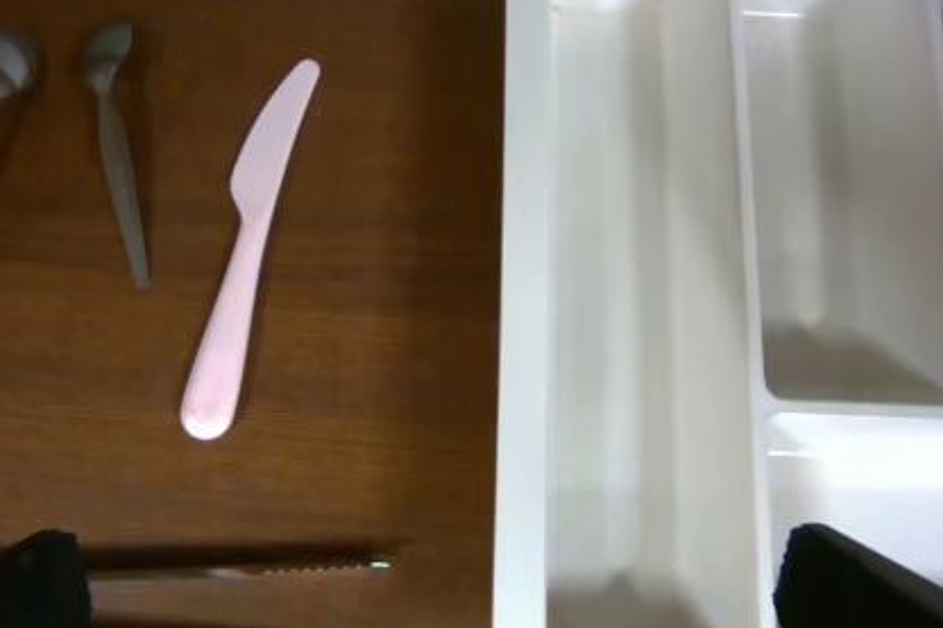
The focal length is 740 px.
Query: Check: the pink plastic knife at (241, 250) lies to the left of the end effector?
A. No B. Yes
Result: B. Yes
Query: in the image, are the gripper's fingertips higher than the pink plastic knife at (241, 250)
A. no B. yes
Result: A. no
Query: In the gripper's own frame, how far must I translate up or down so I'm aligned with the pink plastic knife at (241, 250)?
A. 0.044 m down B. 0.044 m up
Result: A. 0.044 m down
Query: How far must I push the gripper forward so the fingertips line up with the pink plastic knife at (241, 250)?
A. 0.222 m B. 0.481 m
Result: A. 0.222 m
